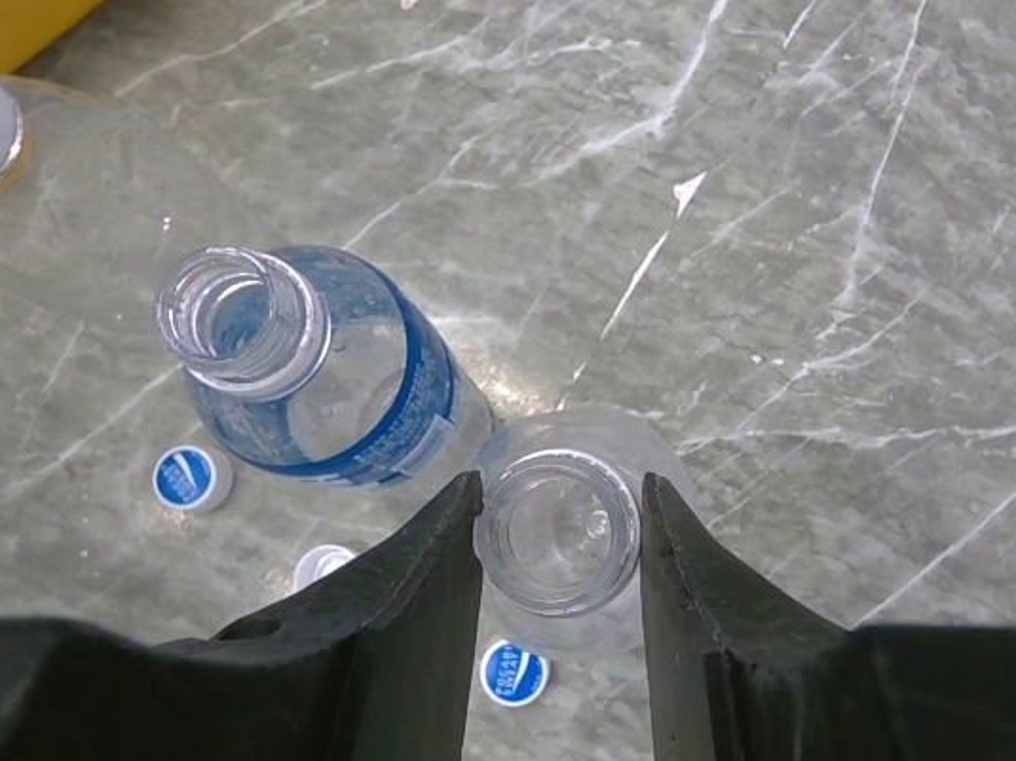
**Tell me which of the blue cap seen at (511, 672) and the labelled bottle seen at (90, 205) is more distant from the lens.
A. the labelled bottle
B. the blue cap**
B

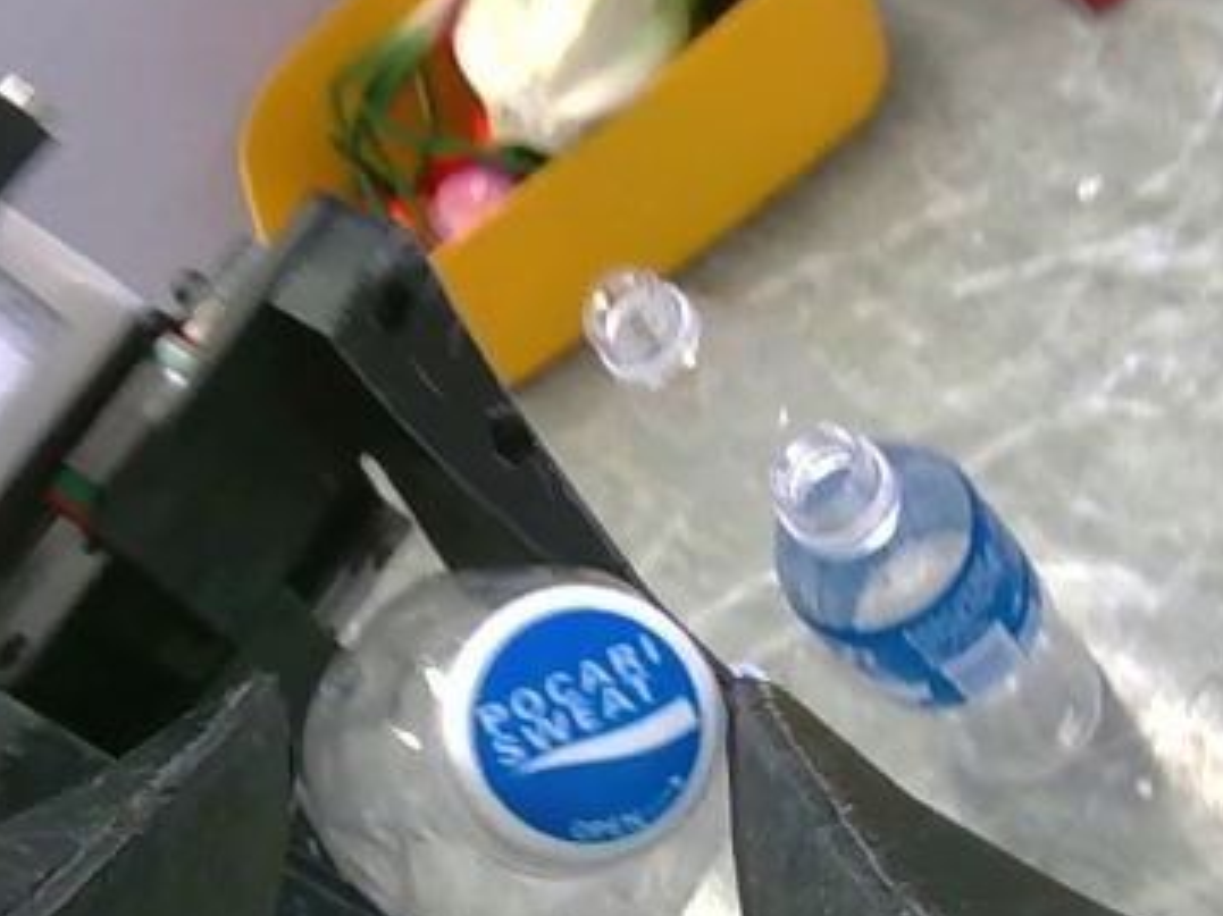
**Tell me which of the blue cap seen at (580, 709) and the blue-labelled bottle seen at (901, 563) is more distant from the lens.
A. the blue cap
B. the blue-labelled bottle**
B

